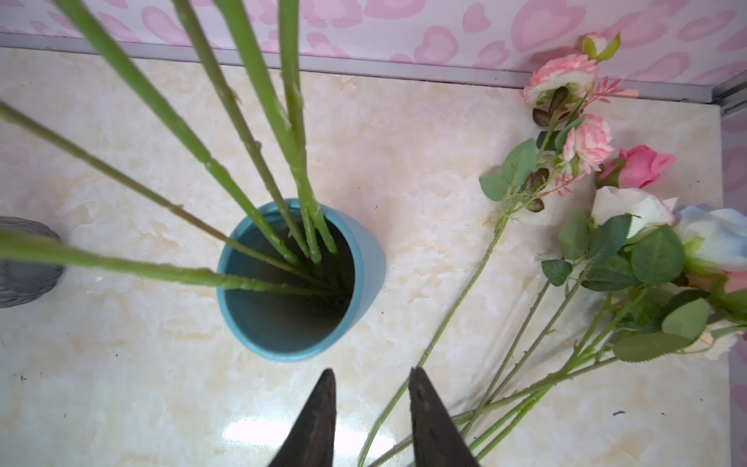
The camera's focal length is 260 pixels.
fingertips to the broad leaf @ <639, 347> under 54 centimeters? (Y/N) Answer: Y
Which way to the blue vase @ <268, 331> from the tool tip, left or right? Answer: To line up with the blue vase @ <268, 331>, the gripper must shift left.
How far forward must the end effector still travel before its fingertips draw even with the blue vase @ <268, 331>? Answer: Counting only the direction the gripper points, the blue vase @ <268, 331> is ahead of the jaw tips by 3.7 centimeters.
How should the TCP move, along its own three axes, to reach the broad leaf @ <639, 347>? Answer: In the tool frame, the offset from the fingertips to the broad leaf @ <639, 347> is 26.6 centimeters to the right, 12.1 centimeters down and 11.8 centimeters forward.
